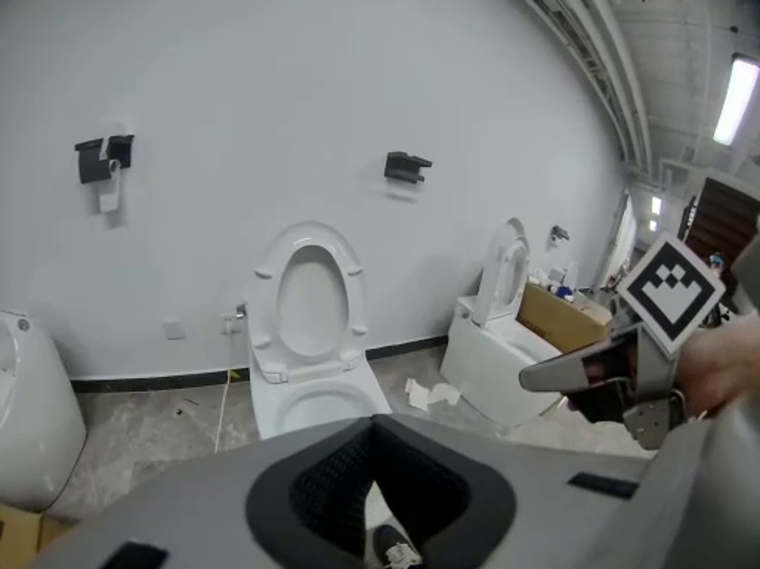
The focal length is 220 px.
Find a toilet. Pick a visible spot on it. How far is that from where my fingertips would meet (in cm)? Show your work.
Where the fingertips would meet: at (376, 410), depth ≈ 11.0 cm
Toilet: at (305, 365), depth ≈ 63.9 cm
Forward = object depth - fingertip depth = 63.9 - 11.0 = 52.9 cm
Right of the fingertips ≈ -17.6 cm
Down from the fingertips ≈ 11.8 cm
Distance = √(forward² + right² + down²) = √(52.9² + (-17.6)² + 11.8²) = 57.0 cm
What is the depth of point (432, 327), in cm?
142.7
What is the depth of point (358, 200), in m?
0.845
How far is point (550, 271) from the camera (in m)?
1.728
